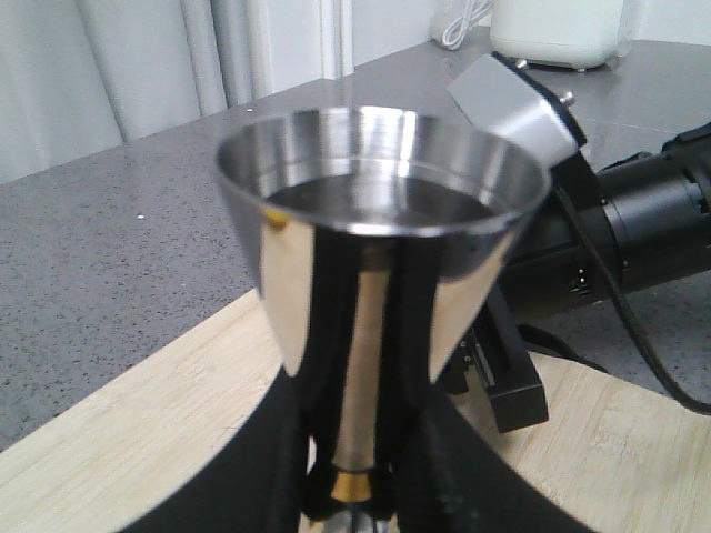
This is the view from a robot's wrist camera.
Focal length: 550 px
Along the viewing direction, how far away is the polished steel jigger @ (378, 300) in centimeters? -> 6.7
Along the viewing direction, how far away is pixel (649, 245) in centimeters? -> 23.0
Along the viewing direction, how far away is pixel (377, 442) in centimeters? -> 8.2
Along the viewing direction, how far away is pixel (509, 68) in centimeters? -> 19.9
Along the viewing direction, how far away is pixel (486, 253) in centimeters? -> 6.7
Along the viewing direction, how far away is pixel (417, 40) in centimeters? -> 104.9
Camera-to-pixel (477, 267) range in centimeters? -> 6.8
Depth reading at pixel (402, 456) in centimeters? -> 8.1
